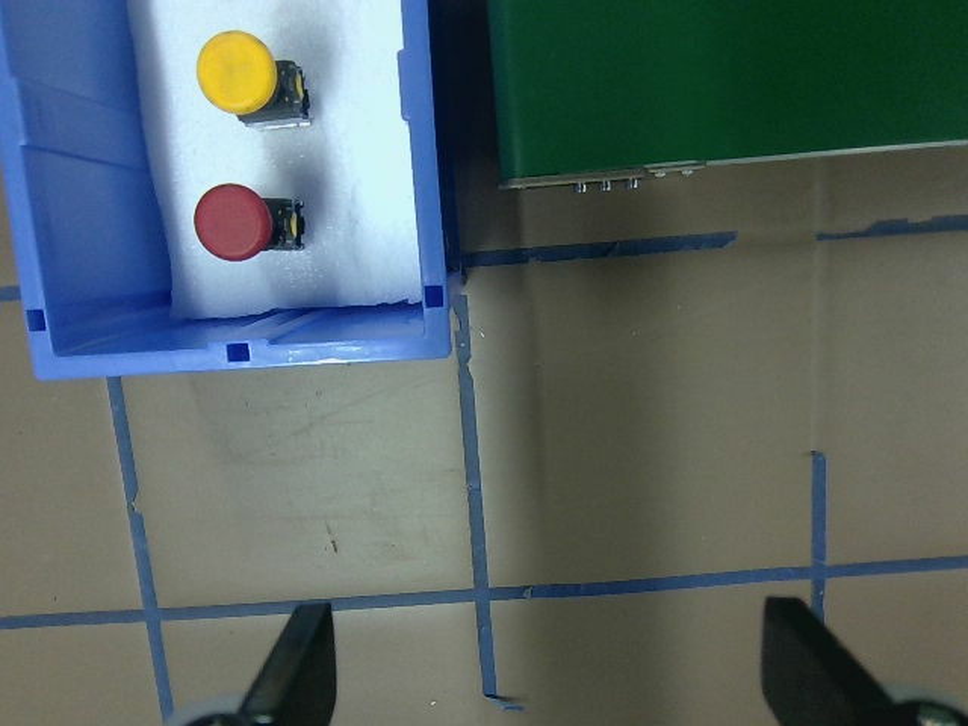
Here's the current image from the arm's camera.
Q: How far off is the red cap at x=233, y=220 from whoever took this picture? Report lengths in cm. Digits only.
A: 35.1
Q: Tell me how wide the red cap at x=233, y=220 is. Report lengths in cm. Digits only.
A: 3.7
